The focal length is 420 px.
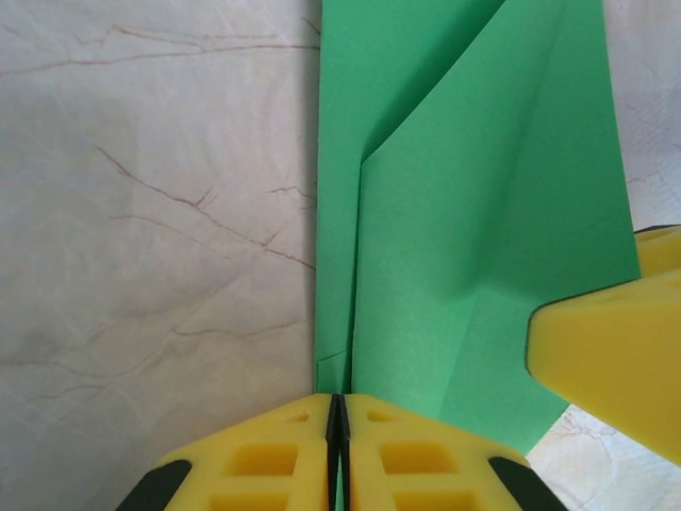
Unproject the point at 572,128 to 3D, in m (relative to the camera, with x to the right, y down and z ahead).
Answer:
(0.067, -0.036, 0.116)

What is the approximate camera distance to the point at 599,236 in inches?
4.42

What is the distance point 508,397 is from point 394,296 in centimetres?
5.3

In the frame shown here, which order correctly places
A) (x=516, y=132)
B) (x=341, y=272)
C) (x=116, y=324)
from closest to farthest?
1. (x=116, y=324)
2. (x=341, y=272)
3. (x=516, y=132)

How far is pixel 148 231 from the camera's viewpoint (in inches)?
2.60

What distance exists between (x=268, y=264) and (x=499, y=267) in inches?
2.64

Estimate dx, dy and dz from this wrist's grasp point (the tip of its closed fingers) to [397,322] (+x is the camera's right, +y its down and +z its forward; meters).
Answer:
(0.014, -0.020, 0.005)

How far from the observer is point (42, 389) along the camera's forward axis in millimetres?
61

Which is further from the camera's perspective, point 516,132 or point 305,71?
point 516,132

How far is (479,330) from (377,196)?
2.04 inches

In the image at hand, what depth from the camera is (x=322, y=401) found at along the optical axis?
3.25 inches

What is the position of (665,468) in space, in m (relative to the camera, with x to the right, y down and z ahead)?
(0.213, 0.137, 0.267)

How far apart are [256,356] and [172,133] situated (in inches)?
1.70

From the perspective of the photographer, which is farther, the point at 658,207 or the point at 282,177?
the point at 658,207

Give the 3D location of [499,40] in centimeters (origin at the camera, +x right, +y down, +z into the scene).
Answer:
(4.0, -5.2, 10.1)

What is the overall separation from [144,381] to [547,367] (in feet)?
0.24

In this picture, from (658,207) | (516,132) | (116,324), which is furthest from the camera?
(658,207)

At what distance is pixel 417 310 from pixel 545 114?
0.07 meters

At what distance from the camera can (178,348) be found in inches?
2.84

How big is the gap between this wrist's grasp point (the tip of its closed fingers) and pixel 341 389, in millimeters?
6

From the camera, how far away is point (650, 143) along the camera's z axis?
168 mm

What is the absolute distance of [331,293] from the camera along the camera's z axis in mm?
88

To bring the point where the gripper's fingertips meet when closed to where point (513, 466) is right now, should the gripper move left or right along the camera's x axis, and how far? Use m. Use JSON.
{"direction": "right", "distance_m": 0.025}

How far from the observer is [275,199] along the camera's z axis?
0.08 meters

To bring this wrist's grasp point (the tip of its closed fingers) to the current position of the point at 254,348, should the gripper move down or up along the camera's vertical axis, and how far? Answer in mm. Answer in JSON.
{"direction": "up", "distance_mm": 17}

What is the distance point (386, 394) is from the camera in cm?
10.0
